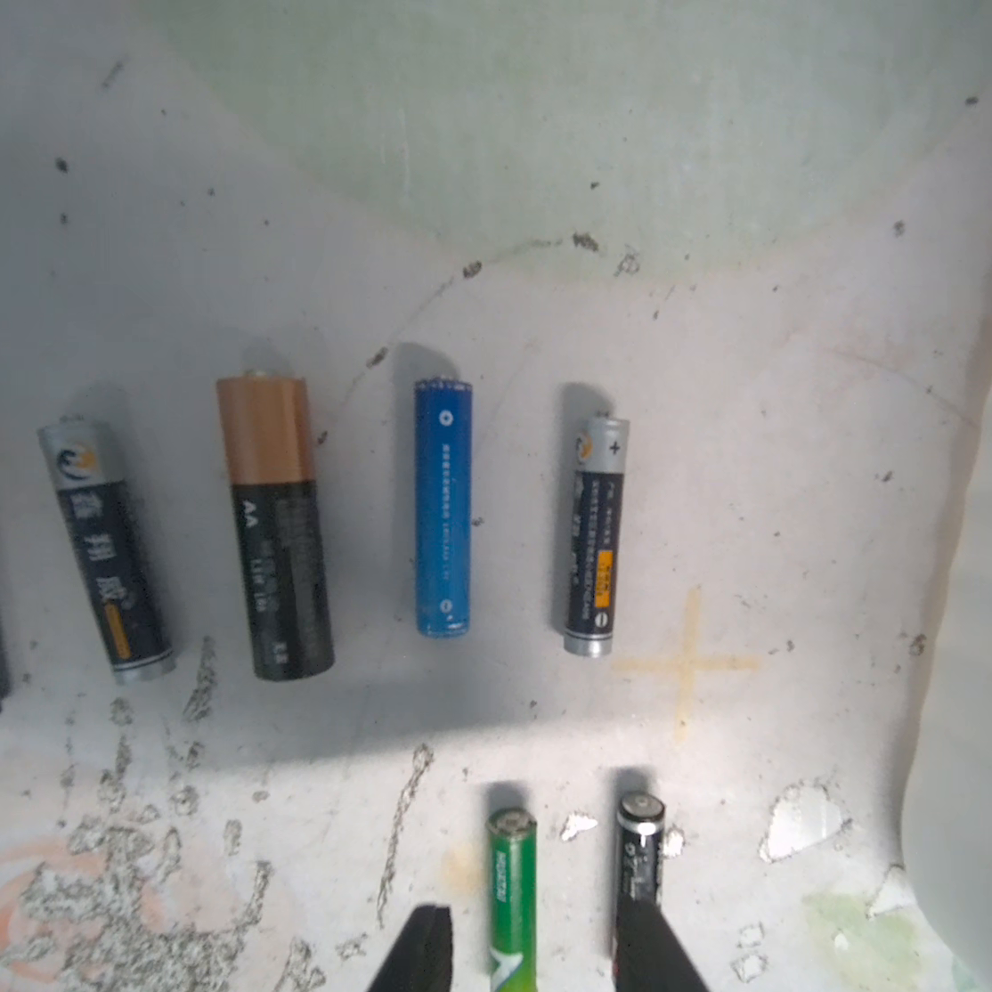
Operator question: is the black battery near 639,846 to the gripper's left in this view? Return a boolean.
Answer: false
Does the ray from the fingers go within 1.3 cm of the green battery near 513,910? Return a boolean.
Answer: false
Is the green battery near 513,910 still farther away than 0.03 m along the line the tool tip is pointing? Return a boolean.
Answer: false
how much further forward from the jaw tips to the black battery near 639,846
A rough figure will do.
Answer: 1 in
